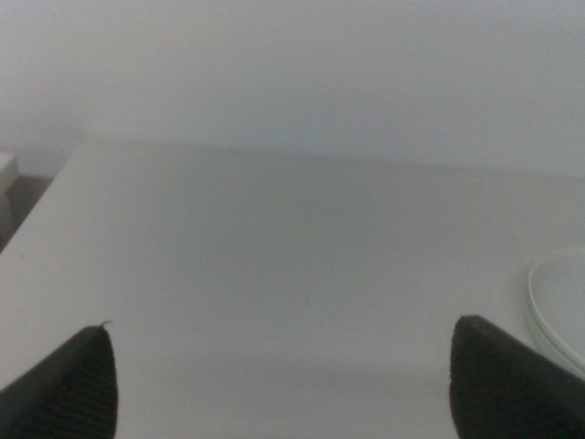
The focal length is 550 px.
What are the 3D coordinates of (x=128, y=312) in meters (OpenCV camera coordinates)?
(-0.118, 0.067, 0.394)

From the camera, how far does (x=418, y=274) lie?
0.471 m

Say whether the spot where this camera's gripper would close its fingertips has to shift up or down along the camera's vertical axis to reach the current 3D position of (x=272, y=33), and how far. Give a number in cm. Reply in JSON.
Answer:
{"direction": "up", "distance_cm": 22.5}

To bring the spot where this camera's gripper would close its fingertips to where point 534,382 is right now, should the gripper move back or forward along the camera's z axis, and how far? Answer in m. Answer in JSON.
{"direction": "back", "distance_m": 0.031}

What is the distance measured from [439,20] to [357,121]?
0.135 m

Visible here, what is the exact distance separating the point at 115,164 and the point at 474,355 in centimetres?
54.2

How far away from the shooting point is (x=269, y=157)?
0.638 meters

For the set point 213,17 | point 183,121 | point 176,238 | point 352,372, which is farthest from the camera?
point 183,121

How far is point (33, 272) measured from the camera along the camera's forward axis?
42.3cm

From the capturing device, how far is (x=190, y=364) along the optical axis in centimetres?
35.9

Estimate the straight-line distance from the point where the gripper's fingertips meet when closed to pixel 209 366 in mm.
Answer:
254

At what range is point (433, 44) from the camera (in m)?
0.593

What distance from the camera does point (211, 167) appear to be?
604 millimetres

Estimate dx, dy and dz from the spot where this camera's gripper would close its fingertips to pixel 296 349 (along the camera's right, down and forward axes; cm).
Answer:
(0.4, 6.0, 26.2)

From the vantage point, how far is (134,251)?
45.9 cm

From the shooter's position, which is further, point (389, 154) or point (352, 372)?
point (389, 154)

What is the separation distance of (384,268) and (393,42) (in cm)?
26.0

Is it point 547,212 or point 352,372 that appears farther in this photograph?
point 547,212

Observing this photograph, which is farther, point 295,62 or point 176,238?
point 295,62

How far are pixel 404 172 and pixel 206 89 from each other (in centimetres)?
24.2

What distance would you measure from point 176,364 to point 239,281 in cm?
9.9

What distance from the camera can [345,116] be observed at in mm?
636

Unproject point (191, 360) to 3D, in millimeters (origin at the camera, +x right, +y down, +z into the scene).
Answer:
(-66, 93, 362)

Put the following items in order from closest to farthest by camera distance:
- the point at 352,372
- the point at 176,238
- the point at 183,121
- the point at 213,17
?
the point at 352,372 → the point at 176,238 → the point at 213,17 → the point at 183,121

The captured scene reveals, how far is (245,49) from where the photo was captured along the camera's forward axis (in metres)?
0.590

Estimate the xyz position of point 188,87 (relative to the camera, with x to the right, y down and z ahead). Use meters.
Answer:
(-0.116, -0.147, 0.611)

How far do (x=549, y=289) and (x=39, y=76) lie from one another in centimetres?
55.0
